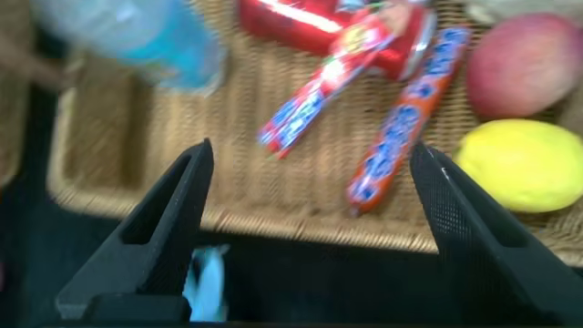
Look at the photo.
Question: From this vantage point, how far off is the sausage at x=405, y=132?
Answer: 0.229 meters

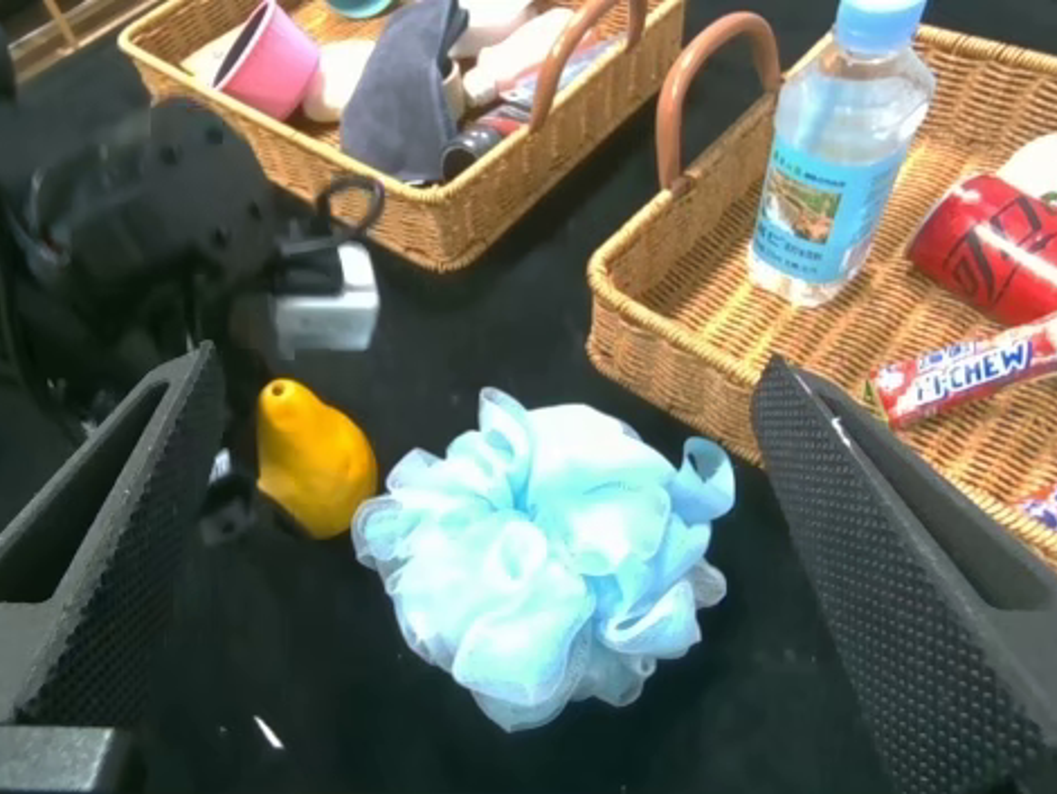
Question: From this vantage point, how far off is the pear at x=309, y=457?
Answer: 0.367 meters

